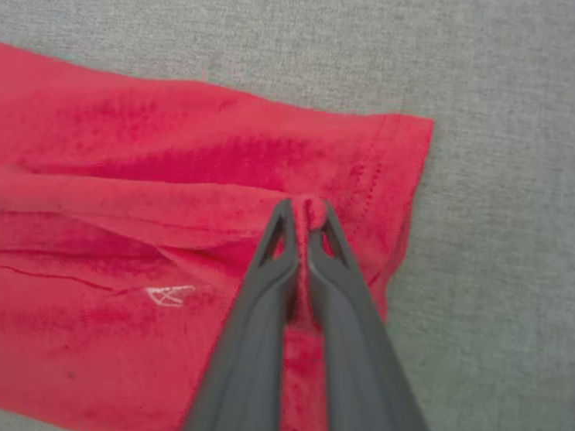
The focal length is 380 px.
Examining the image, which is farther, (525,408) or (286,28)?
(286,28)

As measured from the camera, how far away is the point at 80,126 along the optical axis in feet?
0.50

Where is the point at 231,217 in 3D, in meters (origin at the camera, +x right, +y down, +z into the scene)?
(-0.019, 0.000, 0.130)

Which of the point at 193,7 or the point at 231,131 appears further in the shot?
the point at 193,7

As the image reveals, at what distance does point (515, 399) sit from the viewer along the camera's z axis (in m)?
0.13

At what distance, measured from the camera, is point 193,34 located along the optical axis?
0.531 feet

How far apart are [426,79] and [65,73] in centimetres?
15.5

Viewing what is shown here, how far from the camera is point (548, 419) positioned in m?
0.13

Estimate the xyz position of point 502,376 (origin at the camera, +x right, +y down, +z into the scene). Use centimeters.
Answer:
(7.5, 5.6, 13.2)

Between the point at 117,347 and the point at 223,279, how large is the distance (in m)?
0.05

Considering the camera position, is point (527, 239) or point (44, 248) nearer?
point (527, 239)

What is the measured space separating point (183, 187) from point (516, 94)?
0.13m

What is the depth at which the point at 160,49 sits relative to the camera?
6.43 inches

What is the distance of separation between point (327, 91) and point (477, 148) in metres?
0.06

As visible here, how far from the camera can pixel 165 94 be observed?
0.15m

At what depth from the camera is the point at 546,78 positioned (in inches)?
5.46

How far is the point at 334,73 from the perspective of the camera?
150 mm

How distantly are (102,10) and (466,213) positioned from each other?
0.607ft

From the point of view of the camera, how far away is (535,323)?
0.431 feet

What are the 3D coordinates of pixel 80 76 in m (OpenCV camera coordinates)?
(-0.091, -0.061, 0.163)

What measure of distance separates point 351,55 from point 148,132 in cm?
8.7
